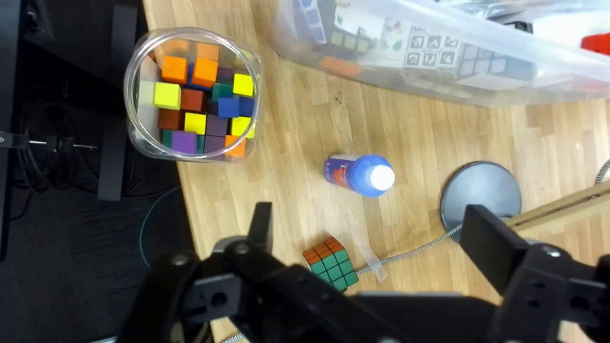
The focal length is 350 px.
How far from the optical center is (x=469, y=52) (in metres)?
0.381

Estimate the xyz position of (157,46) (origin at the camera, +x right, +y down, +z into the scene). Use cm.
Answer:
(-14.9, -12.8, 35.4)

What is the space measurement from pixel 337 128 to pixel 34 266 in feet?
3.712

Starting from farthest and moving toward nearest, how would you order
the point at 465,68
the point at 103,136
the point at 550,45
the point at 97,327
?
the point at 97,327
the point at 103,136
the point at 465,68
the point at 550,45

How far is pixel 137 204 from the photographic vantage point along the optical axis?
1.152m

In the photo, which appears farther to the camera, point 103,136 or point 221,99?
point 103,136

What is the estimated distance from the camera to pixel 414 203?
0.579 meters

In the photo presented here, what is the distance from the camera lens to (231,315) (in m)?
0.116

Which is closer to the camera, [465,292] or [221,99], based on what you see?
[221,99]

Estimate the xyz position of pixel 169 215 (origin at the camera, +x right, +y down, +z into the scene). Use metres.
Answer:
(-0.458, 0.141, 1.182)

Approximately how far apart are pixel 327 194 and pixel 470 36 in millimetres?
327

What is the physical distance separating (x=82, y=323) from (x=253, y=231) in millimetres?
1332

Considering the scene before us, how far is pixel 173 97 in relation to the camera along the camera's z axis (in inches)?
15.61

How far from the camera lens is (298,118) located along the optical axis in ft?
1.730

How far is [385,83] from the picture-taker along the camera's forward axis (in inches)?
20.43

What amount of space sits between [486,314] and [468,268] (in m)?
0.588

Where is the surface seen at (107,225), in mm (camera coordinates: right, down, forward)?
(-644, 169, 1138)

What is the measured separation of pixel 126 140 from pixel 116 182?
13.1cm

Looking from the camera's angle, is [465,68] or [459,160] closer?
[465,68]

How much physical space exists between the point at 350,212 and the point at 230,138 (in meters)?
0.228

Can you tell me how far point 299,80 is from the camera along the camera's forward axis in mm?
523

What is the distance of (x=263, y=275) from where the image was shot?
0.318 ft

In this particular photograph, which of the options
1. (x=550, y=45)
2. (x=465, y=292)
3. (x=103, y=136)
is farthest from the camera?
(x=103, y=136)
